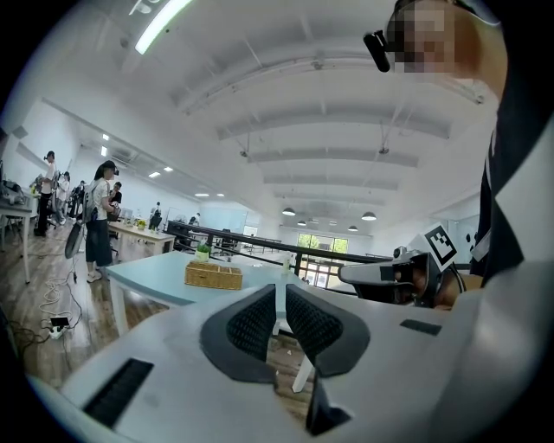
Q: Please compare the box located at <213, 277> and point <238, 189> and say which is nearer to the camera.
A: the box located at <213, 277>
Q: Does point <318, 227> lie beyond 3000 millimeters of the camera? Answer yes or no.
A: yes
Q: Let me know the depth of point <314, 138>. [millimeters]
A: around 3081 millimeters
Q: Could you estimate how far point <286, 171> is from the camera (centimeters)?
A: around 482.4 centimeters
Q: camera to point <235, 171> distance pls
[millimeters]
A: around 4131 millimeters
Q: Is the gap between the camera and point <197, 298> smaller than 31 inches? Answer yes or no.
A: yes
